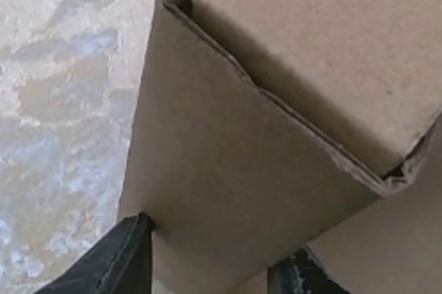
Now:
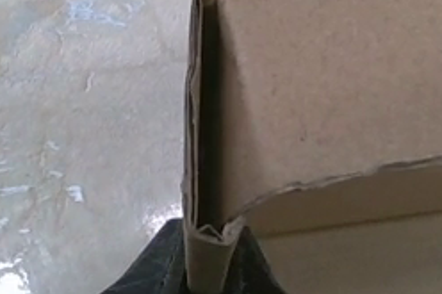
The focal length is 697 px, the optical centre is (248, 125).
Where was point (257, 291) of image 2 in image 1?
on the gripper
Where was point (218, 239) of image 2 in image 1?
on the gripper
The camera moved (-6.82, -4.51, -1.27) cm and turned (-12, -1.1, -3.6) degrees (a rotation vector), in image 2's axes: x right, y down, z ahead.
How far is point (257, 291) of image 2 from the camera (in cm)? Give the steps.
Match in image 1: it moves with the camera, so can't triangulate
Depth ≈ 10.3 cm
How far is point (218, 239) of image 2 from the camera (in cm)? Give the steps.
Match in image 1: it moves with the camera, so can't triangulate
Depth ≈ 11.5 cm
